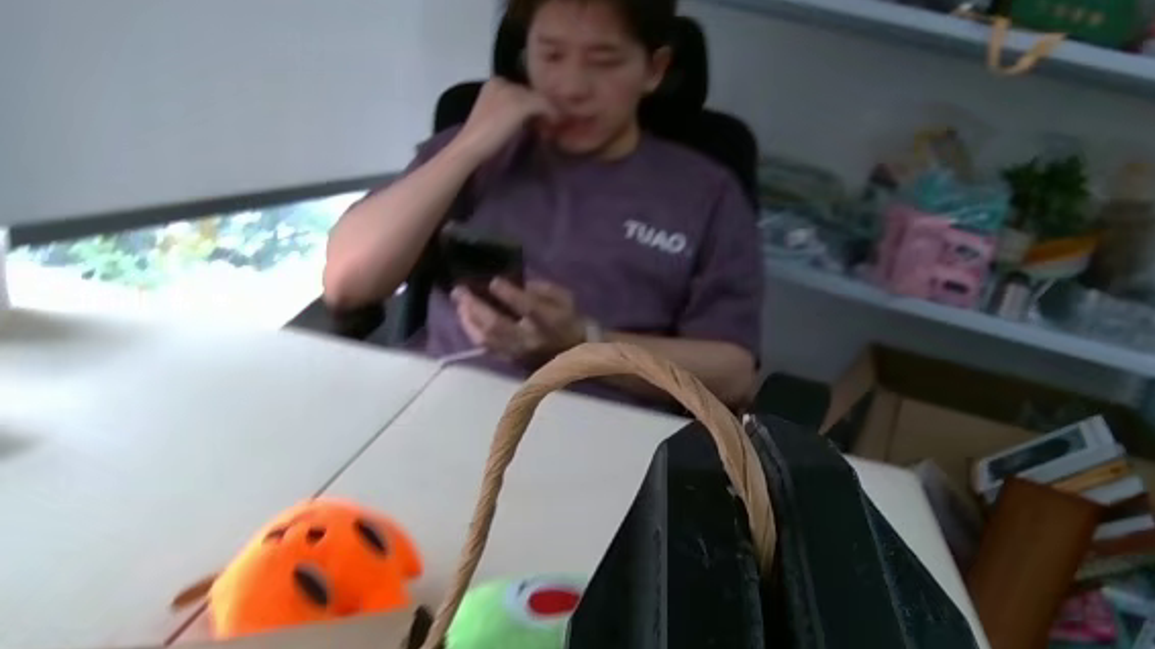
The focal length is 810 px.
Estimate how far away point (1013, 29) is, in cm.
126.7
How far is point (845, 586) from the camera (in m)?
0.07
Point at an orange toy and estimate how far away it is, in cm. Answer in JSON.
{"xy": [333, 560], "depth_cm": 35.0}
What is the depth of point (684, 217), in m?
1.02
